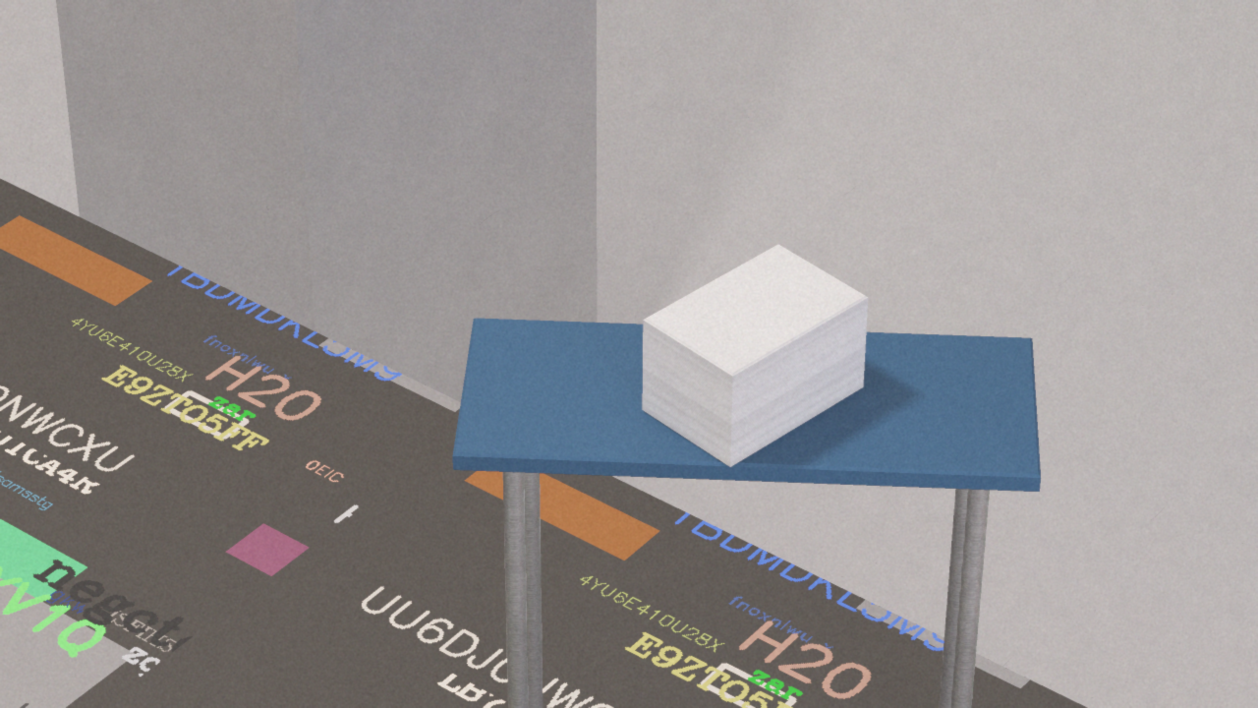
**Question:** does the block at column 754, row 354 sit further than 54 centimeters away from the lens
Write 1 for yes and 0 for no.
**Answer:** 1

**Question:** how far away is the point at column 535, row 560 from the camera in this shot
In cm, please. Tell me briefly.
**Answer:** About 134 centimeters.

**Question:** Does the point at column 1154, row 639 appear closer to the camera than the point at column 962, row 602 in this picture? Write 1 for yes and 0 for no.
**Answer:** 0

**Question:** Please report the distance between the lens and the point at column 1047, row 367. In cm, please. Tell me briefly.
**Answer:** Its depth is about 271 centimeters.

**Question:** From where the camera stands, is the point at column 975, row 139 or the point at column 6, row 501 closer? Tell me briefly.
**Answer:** the point at column 6, row 501

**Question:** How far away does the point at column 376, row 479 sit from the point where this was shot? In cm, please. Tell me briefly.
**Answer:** 155 centimeters or so.

